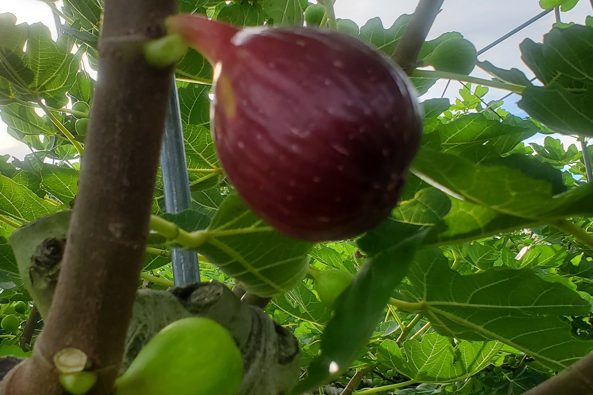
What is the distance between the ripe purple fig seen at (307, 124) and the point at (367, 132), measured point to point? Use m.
About 0.016 metres.

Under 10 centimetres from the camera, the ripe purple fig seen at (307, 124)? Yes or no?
No.

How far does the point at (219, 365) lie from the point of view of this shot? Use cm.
About 30.9 centimetres.

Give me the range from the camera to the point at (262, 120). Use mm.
About 247 millimetres.

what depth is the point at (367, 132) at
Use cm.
About 25.0 centimetres.

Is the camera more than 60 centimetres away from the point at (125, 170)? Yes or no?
No.

